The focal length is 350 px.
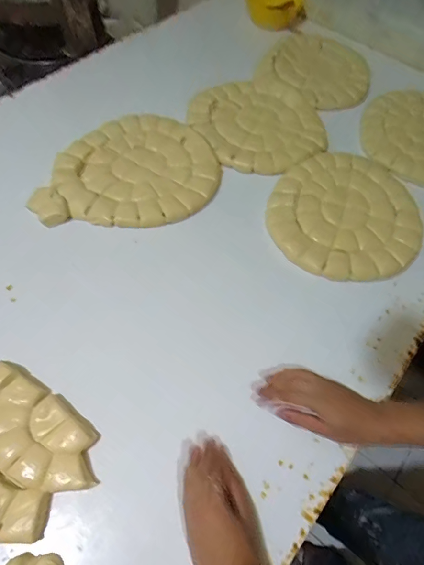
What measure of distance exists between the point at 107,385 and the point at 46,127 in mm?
639

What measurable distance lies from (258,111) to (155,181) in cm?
32.0

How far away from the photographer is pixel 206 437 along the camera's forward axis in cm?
48.2

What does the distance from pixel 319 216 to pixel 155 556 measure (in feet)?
1.90

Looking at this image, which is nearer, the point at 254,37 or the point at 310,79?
the point at 310,79

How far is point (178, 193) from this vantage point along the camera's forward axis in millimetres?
674

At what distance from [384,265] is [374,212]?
117mm

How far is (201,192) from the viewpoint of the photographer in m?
0.68

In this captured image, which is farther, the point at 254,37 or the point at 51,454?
the point at 254,37

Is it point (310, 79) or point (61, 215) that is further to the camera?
point (310, 79)

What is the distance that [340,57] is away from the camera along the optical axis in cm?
91.1

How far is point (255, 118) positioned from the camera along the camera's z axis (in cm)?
80.3

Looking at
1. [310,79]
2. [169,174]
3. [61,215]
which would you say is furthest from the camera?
[310,79]

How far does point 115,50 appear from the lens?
107.7 cm

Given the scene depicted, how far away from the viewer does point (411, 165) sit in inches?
31.26

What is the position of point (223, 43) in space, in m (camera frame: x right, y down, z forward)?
(0.037, -0.762, 1.118)

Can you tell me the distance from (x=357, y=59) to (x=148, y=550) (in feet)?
3.73

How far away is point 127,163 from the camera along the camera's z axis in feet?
2.33

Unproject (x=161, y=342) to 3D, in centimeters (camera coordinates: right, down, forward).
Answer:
(-11.6, 14.0, 81.0)

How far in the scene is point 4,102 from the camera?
837 millimetres

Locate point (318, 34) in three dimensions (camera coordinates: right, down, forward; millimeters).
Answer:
(307, -713, 1009)

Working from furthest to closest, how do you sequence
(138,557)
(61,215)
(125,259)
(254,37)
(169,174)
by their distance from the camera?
(254,37) > (125,259) > (169,174) > (61,215) > (138,557)

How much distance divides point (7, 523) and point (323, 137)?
86.0 centimetres
